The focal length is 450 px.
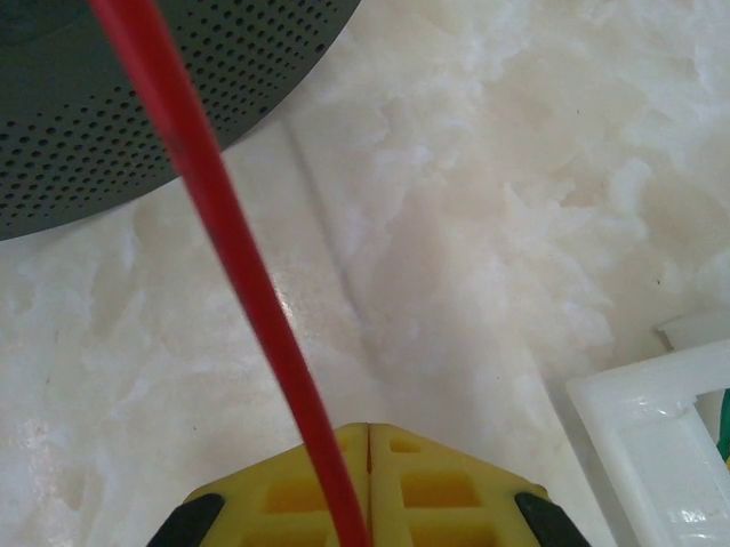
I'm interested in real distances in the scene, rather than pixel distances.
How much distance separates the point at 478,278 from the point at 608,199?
6.3 cm

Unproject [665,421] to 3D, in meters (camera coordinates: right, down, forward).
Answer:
(0.080, 0.039, 0.117)

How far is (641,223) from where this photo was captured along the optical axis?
6.87 inches

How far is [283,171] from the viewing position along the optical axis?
172 mm

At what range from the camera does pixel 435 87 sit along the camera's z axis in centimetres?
18.3

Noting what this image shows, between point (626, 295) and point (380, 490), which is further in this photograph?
point (626, 295)

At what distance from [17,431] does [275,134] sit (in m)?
0.137

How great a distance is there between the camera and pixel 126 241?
0.535 feet

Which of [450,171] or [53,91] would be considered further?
[450,171]

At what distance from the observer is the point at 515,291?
0.166 m

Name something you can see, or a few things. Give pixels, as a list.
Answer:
- cable (215, 216)

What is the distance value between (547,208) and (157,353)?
15.4 cm

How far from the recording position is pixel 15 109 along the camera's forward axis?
10.3 cm

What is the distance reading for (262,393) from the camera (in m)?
0.154

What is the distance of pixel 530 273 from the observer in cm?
16.8

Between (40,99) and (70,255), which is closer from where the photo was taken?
(40,99)

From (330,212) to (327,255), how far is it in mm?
16

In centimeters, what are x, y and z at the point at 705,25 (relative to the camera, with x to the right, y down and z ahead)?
(14.9, -10.8, 19.5)
